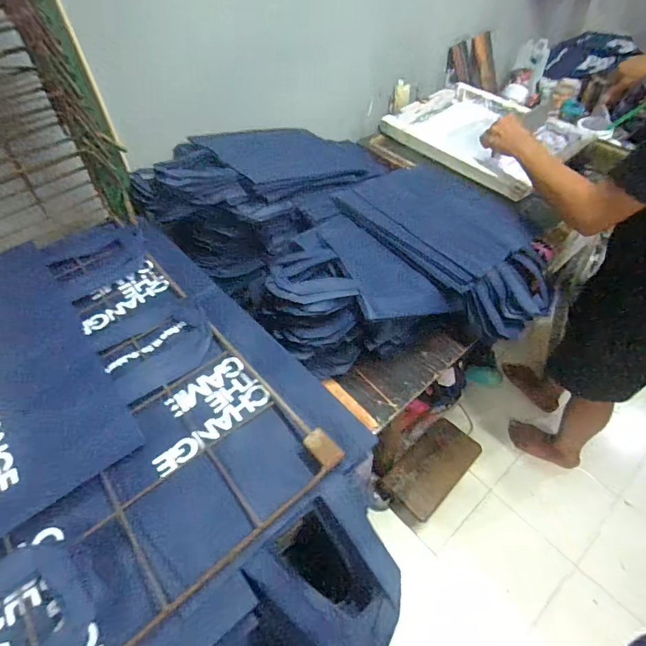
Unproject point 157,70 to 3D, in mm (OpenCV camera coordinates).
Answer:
(-432, -657, 1070)

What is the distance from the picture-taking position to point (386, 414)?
792mm

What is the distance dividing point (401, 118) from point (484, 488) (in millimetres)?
1258

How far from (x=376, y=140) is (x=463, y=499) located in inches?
48.43

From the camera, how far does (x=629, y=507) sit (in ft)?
4.522

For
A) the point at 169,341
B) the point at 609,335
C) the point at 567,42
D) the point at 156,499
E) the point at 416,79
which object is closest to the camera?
the point at 156,499

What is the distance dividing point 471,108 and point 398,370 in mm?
857

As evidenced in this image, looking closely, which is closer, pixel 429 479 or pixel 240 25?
pixel 240 25

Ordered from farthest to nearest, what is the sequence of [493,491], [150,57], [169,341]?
[493,491] > [150,57] > [169,341]

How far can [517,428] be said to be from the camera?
159.7 centimetres

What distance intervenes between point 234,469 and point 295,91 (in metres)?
1.177

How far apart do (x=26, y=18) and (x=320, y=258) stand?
0.523 m

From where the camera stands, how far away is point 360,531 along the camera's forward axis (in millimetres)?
435

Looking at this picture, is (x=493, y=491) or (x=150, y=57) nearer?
(x=150, y=57)

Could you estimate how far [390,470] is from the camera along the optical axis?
139.6 cm

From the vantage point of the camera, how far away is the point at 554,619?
1181 millimetres

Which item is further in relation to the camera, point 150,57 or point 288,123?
point 288,123

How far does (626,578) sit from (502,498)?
15.45 inches

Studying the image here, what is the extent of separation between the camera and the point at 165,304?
0.610 meters

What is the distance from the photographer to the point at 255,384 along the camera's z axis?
0.505 metres

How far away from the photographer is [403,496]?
137.8cm

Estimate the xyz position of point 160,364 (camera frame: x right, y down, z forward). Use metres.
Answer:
(-0.213, 0.054, 0.538)

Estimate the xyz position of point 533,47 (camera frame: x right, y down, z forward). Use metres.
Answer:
(0.767, -1.002, 1.498)
